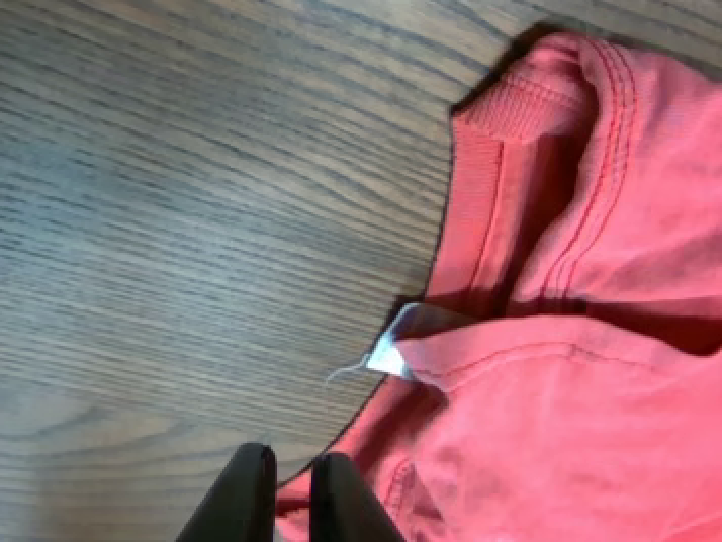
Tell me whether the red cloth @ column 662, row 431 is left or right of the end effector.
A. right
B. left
A. right
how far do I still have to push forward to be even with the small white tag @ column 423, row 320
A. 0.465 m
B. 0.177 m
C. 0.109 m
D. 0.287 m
C. 0.109 m
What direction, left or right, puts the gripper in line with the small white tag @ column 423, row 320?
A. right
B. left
A. right
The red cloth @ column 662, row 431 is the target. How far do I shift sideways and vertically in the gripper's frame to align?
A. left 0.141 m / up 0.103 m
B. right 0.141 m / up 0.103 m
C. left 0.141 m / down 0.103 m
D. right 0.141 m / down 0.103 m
D. right 0.141 m / down 0.103 m
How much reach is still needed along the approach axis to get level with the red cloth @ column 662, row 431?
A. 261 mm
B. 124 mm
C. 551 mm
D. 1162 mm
B. 124 mm
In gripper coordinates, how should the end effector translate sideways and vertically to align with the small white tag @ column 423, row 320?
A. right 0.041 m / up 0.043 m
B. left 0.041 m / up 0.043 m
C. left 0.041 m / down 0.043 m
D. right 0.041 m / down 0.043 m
D. right 0.041 m / down 0.043 m
